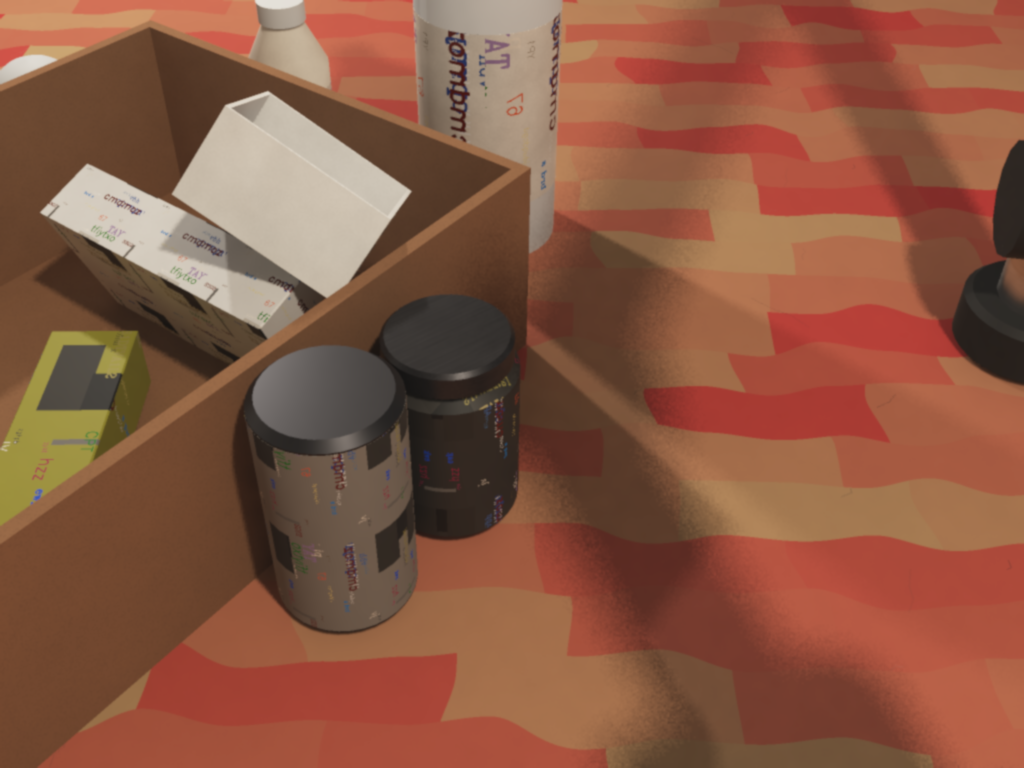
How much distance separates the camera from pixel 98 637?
0.475m

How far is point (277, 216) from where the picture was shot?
54.7 centimetres

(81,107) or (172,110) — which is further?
(172,110)

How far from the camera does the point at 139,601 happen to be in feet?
1.598

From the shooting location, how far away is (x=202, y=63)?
718 millimetres

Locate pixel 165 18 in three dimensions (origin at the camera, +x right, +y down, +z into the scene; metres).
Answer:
(-0.307, -0.324, 1.023)

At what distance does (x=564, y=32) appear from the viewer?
1010mm

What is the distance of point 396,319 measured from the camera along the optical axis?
530mm

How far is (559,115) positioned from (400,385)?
47.7cm

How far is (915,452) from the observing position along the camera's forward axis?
621mm

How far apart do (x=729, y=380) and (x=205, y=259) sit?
0.978ft

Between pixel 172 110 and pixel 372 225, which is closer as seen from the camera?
pixel 372 225

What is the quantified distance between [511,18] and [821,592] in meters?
0.350

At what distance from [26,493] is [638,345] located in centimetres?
34.5

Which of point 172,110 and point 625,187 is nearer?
point 172,110

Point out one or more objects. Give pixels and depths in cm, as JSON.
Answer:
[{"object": "jar", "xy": [458, 409], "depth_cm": 51.2}, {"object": "bin", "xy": [291, 191], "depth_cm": 54.3}]

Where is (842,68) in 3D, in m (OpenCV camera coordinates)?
(0.276, -0.264, 0.963)

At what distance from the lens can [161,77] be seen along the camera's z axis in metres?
0.753
